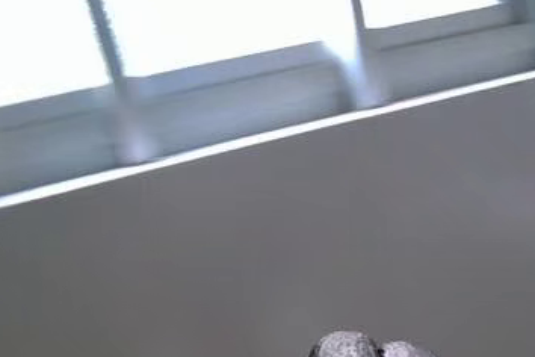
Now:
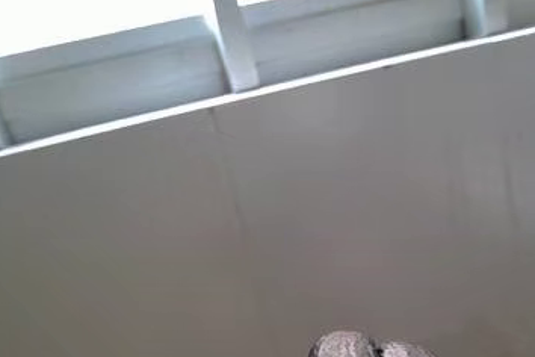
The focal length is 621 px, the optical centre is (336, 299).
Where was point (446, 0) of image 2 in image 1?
[534, 30]
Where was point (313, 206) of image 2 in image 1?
[449, 211]
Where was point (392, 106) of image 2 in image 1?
[518, 119]
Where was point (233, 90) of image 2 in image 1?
[362, 107]
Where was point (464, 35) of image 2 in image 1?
out of view
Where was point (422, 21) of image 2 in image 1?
[516, 48]
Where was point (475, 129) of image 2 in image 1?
out of view
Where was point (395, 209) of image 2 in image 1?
[517, 214]
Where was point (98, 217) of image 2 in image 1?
[264, 220]
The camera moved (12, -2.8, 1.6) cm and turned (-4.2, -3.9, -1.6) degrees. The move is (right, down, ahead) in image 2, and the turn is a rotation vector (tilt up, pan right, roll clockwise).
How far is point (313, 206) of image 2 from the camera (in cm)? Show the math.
Same point in image 1: (449, 211)
Lens distortion: small
With the camera's turn undone = (449, 211) rotated by (4.2, 3.9, 1.6) degrees = (498, 166)
Parallax in x = 498 - 313 = 185 px
Pixels from centre = 498 - 336 = 162 px
Depth = (focal length * move right - pixels from centre * move ahead) / parallax = (621 * 12 - 162 * 1.6) / 185 = (7452 - 259.2) / 185 = 7192.8 / 185 = 38.9 cm
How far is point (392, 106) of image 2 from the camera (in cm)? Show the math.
Same point in image 1: (518, 119)
Lens distortion: small
With the camera's turn undone = (518, 119) rotated by (4.2, 3.9, 1.6) degrees = (576, 70)
Parallax in x = 576 - 392 = 184 px
Pixels from centre = 576 - 336 = 240 px
Depth = (focal length * move right - pixels from centre * move ahead) / parallax = (621 * 12 - 240 * 1.6) / 184 = (7452 - 384) / 184 = 7068 / 184 = 38.4 cm
